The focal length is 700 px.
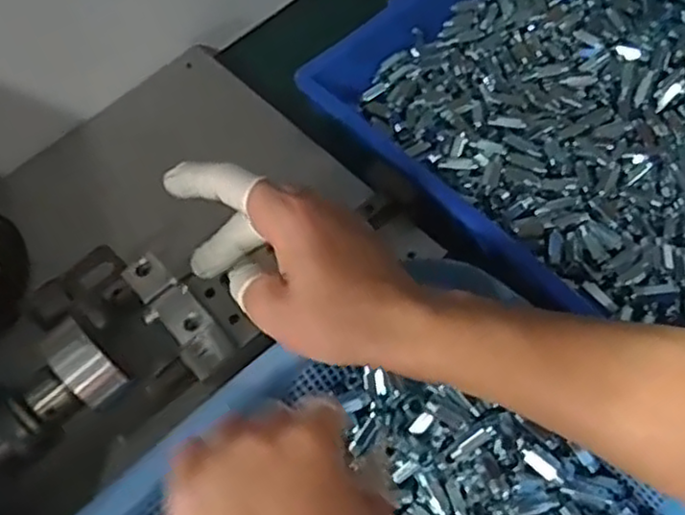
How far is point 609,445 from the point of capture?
0.926 feet

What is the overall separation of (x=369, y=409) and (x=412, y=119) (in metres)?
0.23

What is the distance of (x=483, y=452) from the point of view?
36.6 cm

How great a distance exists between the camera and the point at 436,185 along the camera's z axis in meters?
0.46

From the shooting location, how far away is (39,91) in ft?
1.84

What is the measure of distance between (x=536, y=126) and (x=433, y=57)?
0.11 m

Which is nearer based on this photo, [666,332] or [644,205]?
[666,332]

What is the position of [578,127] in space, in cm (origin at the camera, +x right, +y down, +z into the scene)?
(17.0, -9.2, 49.2)

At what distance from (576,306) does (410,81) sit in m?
0.24

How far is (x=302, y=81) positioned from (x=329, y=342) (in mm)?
273

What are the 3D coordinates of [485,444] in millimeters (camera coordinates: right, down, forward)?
(79, 103, 368)

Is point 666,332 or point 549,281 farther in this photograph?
point 549,281

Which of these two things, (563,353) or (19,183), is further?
(19,183)

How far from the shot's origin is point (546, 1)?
0.55m

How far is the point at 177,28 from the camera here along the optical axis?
58.2 centimetres

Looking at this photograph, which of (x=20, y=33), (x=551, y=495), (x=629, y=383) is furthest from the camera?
(x=20, y=33)

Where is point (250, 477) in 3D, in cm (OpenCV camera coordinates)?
(-3.5, 8.7, 27.4)

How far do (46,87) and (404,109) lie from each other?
10.51 inches

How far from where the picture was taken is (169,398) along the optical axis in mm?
436

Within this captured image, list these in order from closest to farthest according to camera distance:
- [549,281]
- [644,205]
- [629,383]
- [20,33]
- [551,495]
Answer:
[629,383] < [551,495] < [549,281] < [644,205] < [20,33]

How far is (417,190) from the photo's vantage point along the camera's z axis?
46.3cm

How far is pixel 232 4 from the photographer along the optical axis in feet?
1.95

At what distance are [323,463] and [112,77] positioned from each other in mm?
407
